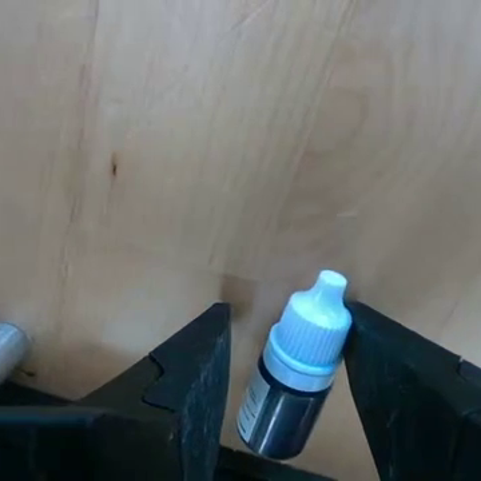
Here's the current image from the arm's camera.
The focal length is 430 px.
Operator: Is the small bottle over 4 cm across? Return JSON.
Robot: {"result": false}
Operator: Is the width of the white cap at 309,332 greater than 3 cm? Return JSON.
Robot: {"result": false}
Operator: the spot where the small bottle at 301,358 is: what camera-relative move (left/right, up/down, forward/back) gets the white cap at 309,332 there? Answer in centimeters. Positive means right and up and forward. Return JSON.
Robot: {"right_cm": -0.1, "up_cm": -0.6, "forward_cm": 0.2}
